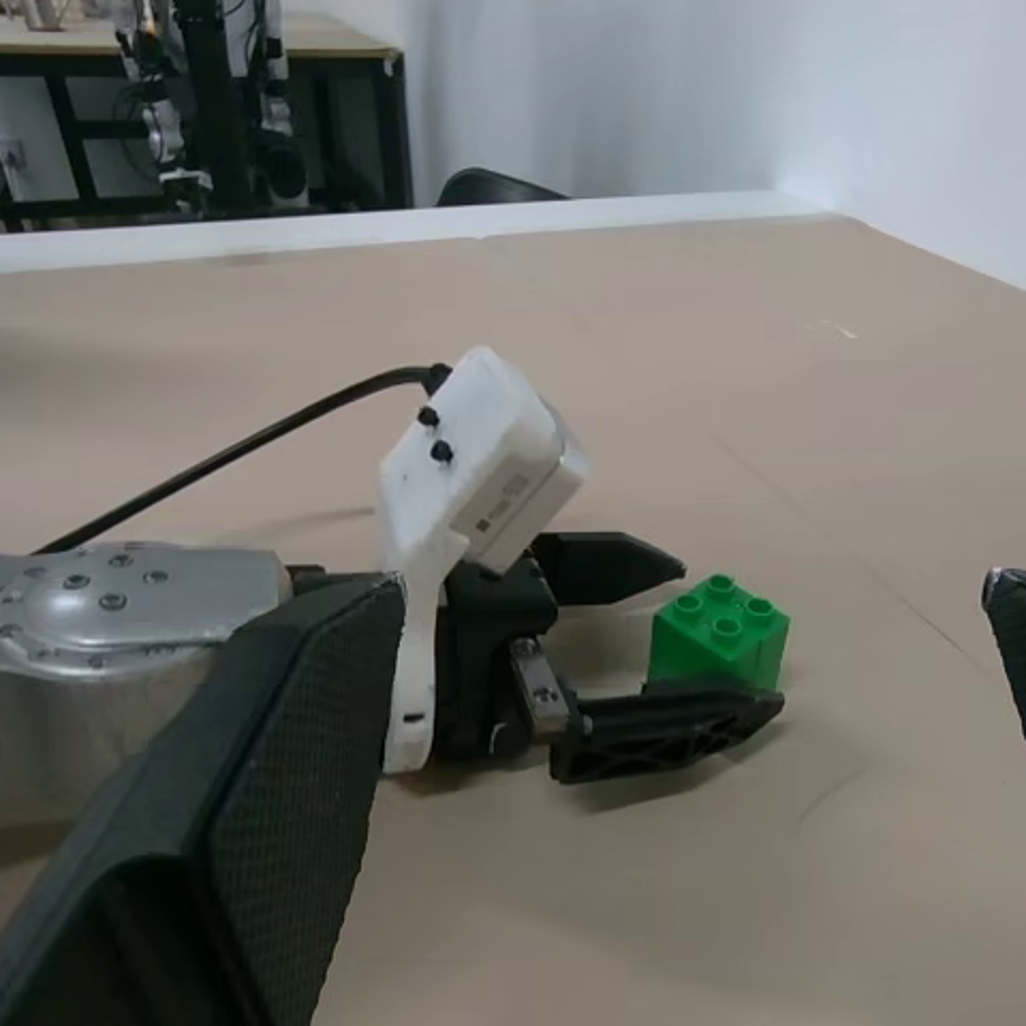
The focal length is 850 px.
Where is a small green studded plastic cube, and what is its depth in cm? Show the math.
Position in the image: (719, 629)
Edges: (652, 625), (784, 635)
Apparent span = √((784 - 652)² + (635 - 625)²) = 132 px
Actual span ≈ 4.0 cm
Depth = focal length · actual span / apparent span = 850 · 4.0 / 132 = 25.8 cm
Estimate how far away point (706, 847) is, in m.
0.233
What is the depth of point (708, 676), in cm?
24.3
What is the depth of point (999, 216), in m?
0.688
